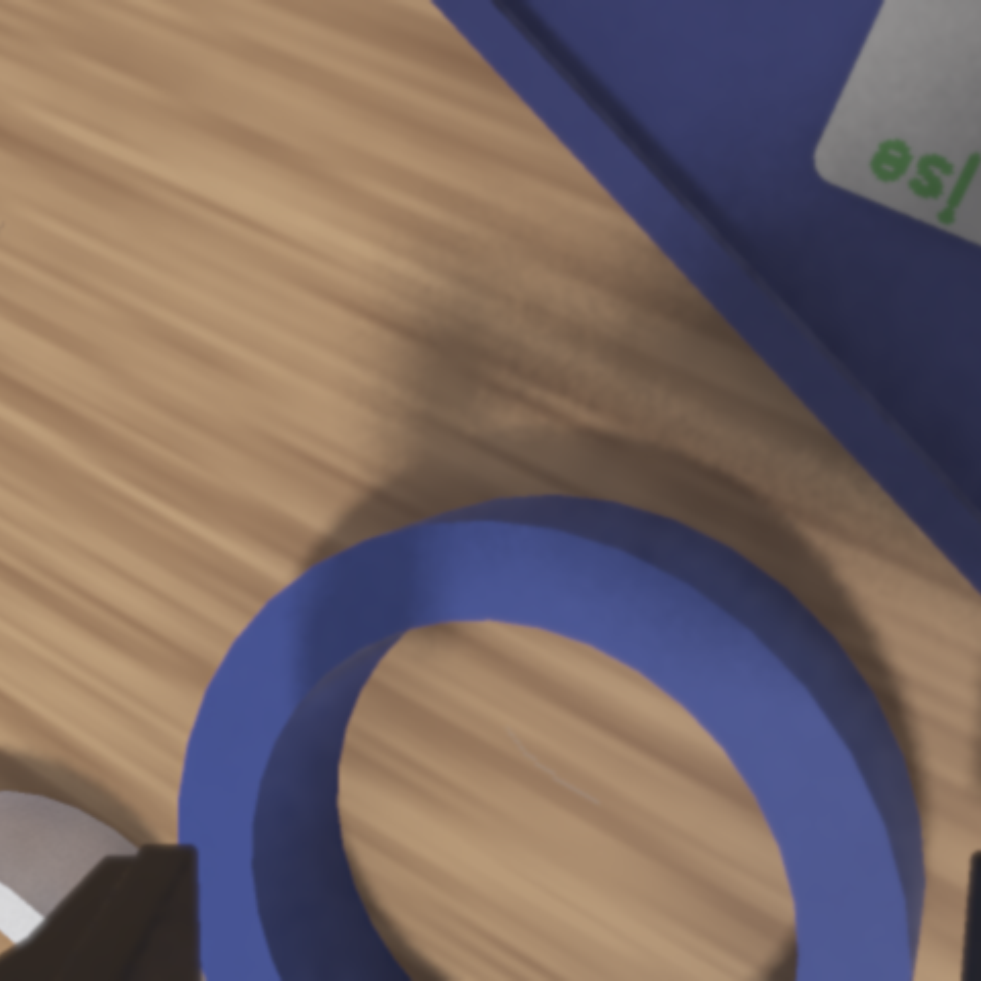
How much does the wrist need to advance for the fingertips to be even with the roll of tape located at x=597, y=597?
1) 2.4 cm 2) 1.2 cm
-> 1
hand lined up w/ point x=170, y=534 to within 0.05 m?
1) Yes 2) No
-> 2
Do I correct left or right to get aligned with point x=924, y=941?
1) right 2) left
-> 1
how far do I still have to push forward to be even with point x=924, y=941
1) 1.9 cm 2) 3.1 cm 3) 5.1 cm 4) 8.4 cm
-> 2
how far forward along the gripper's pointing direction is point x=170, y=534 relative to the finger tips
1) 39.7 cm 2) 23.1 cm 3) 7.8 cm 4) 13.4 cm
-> 3
